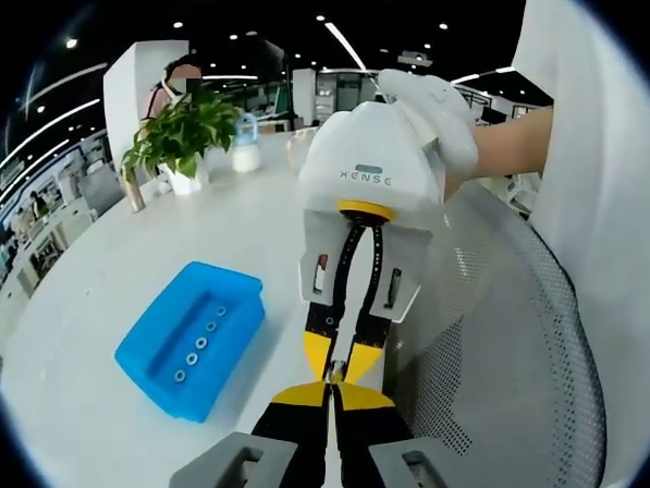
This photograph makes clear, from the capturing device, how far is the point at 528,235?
14.9 cm

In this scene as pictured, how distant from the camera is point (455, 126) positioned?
72mm

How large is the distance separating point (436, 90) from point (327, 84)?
226.72 inches

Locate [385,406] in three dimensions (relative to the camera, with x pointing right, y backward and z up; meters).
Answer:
(0.024, -0.072, -0.064)

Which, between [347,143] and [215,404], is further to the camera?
[215,404]

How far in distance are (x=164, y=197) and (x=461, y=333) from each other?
88.4 cm

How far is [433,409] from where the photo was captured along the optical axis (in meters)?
0.163

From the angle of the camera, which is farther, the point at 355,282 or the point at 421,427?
the point at 355,282

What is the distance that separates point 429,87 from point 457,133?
0.076 ft

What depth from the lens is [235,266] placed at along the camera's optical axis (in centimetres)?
34.4

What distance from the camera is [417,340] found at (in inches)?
9.33

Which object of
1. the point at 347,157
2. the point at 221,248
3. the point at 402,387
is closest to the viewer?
the point at 347,157

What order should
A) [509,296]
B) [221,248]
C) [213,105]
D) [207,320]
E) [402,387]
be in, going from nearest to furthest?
[509,296]
[402,387]
[207,320]
[221,248]
[213,105]

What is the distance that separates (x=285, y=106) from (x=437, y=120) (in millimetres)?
2016

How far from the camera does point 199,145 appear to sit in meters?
0.548

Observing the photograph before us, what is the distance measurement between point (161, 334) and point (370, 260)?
1.027 feet

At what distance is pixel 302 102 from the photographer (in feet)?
15.510

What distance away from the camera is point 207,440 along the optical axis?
0.448 feet

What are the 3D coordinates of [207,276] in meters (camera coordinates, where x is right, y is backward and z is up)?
(-0.155, -0.272, -0.039)

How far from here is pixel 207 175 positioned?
0.683m

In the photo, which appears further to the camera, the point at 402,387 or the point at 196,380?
the point at 402,387

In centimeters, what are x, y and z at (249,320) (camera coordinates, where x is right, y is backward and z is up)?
(-8.2, -22.8, -8.1)

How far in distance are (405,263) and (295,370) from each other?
157 mm
